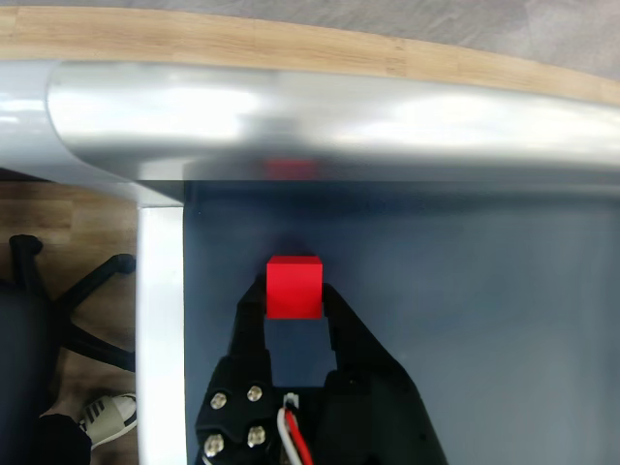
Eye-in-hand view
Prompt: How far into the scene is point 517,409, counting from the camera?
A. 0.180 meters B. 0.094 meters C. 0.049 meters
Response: A

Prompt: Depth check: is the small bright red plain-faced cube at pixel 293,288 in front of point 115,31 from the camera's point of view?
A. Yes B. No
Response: A

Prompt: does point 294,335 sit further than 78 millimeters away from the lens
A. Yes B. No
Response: A

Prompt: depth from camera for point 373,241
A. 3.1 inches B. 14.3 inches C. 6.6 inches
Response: C

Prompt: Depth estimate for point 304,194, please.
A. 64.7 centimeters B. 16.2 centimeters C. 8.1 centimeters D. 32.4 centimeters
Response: B

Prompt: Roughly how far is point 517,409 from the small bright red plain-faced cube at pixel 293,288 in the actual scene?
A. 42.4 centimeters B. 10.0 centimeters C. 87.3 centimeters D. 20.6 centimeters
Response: D

